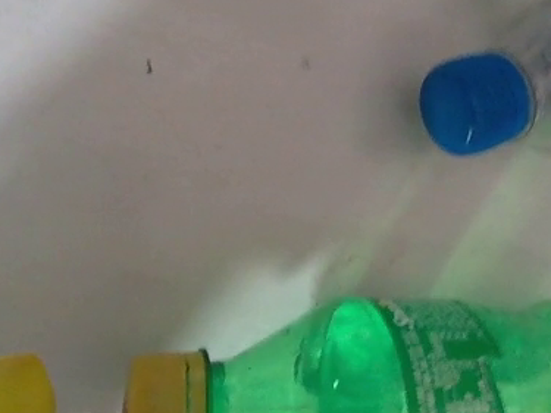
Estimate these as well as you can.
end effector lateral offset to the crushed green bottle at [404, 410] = right: 16 mm
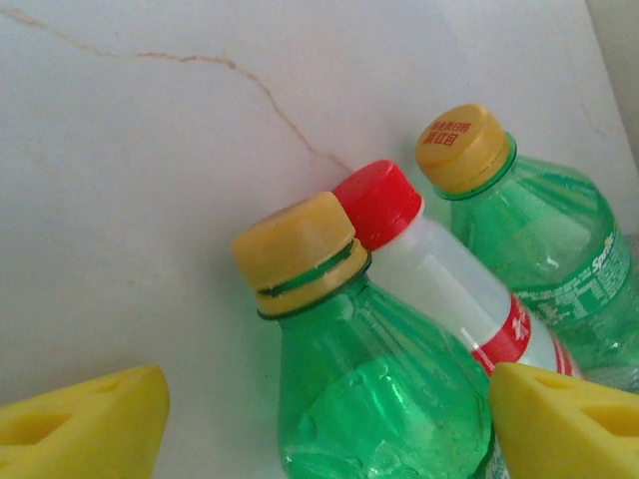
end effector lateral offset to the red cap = right: 15 mm
